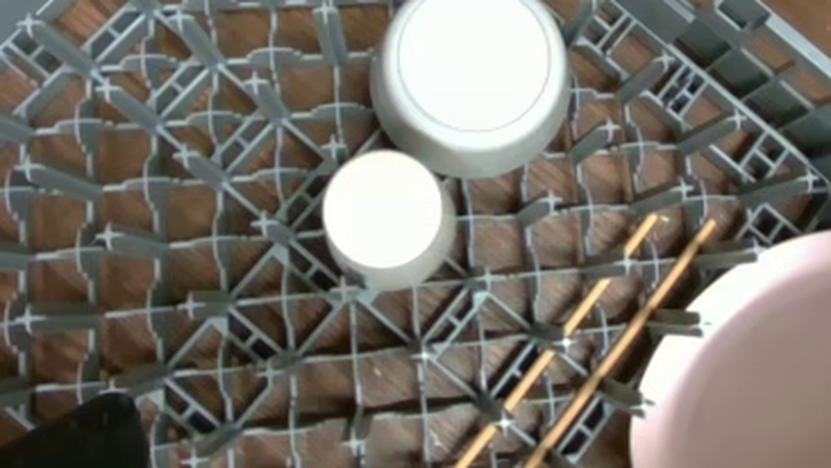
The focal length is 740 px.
Lateral offset, tool tip to the thin wooden chopstick @ column 643, row 230 (centimeters)? Positive means right. Answer: 9.0
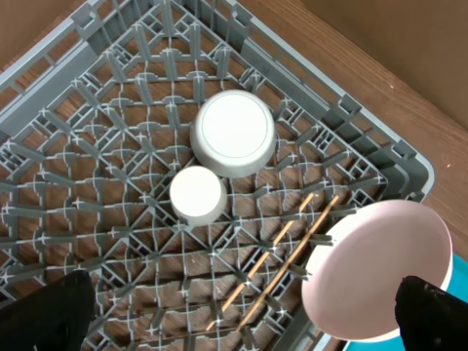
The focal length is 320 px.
Lateral offset, tool tip to the thin wooden chopstick @ column 309, row 196 (centimeters)? Count right as positive. Answer: 9.4
